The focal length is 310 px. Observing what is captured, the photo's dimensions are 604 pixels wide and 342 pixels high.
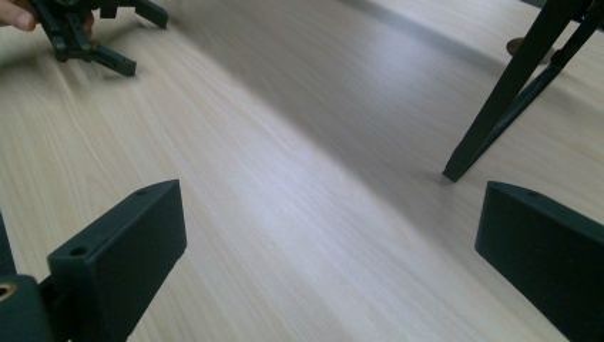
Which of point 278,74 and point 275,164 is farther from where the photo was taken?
point 278,74

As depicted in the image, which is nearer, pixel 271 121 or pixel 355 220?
pixel 355 220

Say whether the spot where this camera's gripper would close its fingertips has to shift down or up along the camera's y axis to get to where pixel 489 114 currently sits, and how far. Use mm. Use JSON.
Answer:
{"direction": "up", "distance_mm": 45}

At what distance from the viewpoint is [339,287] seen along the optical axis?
214 mm

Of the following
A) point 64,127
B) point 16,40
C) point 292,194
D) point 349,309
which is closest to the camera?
point 349,309

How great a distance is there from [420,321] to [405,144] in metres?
0.15

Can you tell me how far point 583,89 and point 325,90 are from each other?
0.25 meters

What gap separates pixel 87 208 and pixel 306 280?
193 millimetres

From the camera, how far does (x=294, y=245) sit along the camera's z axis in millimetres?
232

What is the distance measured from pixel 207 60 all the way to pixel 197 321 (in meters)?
0.28

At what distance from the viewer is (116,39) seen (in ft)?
1.30

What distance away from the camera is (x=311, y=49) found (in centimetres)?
36.2

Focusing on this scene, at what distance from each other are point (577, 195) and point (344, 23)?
0.30 m

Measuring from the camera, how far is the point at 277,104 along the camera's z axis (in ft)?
1.03

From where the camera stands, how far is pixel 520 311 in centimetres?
19.9

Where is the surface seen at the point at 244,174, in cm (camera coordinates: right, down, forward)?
(-4.9, 0.2, 26.9)

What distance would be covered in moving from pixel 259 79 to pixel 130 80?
14.9cm

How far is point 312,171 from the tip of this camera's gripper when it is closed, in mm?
155

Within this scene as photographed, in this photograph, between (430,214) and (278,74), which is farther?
(278,74)

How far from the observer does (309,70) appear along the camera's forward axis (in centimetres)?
34.1

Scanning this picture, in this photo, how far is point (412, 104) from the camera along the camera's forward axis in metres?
0.30

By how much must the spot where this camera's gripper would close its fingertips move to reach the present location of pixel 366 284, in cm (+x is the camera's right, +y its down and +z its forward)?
(3.7, 7.0, 10.2)

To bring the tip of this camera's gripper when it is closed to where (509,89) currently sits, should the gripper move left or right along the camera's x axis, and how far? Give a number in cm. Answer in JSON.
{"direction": "right", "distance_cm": 11.2}

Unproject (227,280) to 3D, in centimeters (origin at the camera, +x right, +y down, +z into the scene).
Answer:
(-5.3, 7.7, 22.0)

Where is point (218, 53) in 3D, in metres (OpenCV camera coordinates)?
(-0.098, -0.141, 0.367)

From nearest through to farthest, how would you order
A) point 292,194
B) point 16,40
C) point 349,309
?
point 349,309 → point 292,194 → point 16,40

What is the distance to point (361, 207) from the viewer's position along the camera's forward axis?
0.25 m
